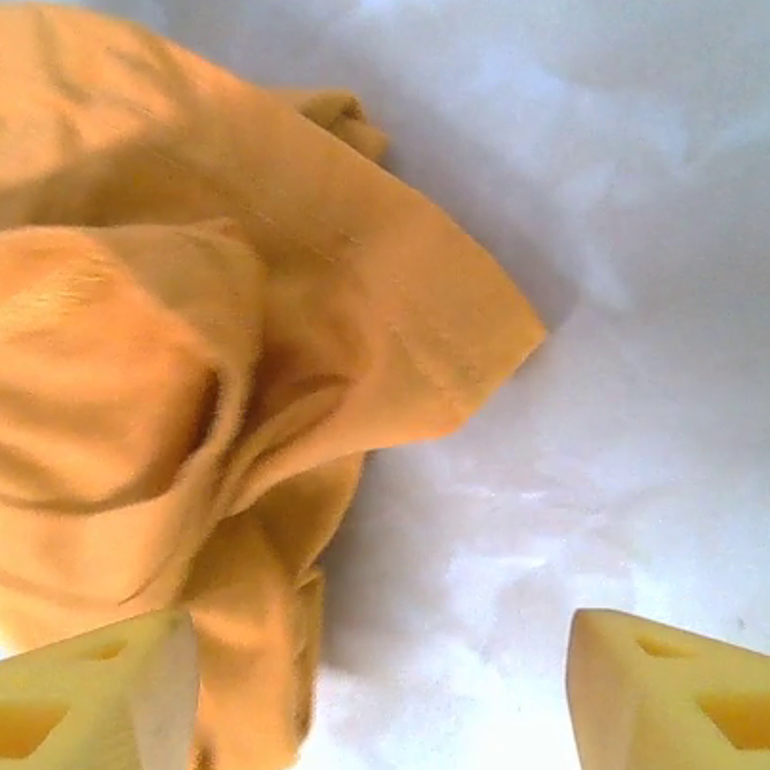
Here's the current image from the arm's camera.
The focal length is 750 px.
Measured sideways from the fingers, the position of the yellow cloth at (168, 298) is 1.4 in left.
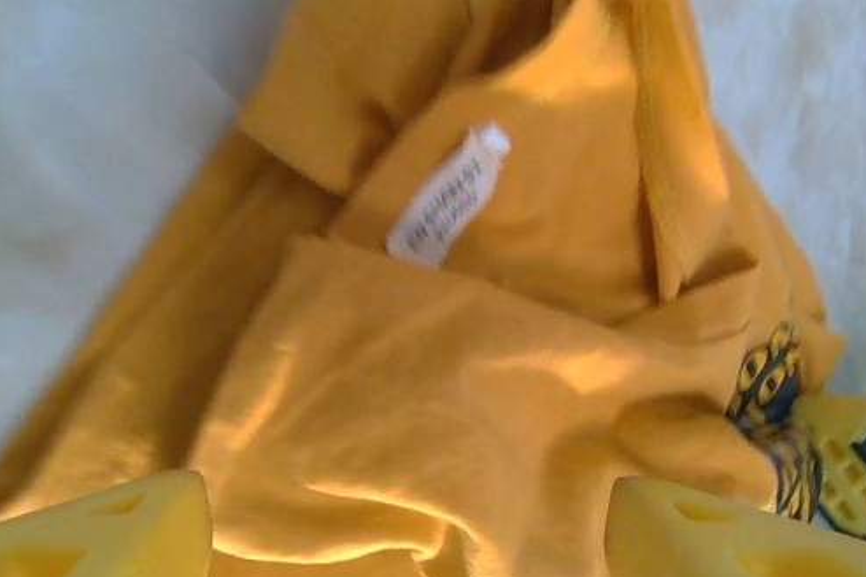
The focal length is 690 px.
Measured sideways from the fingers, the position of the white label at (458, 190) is 0.5 in right.
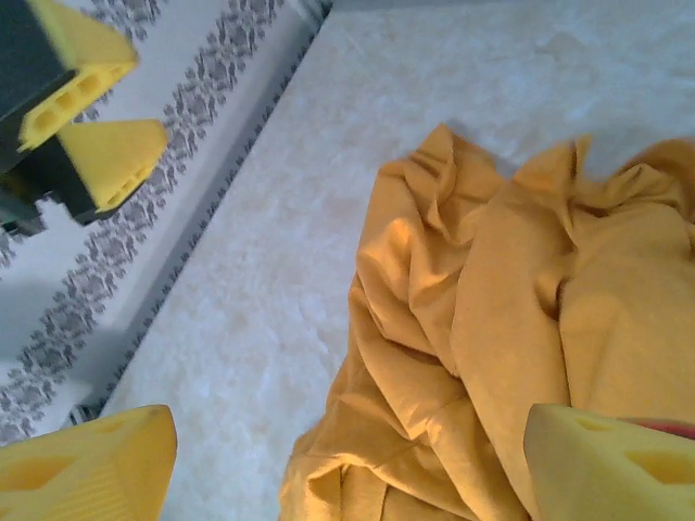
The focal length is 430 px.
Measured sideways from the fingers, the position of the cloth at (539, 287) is 4.7 in right.
